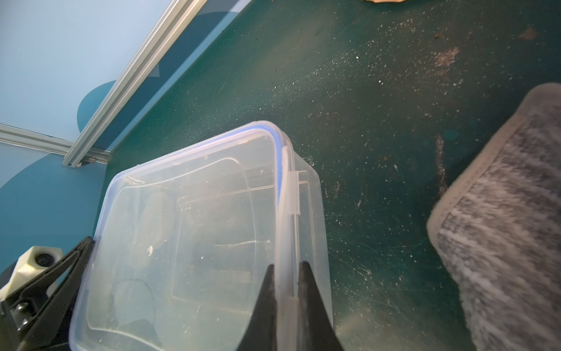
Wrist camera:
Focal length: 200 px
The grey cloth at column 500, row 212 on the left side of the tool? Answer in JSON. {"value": false}
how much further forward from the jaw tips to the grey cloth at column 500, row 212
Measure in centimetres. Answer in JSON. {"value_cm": 1.5}
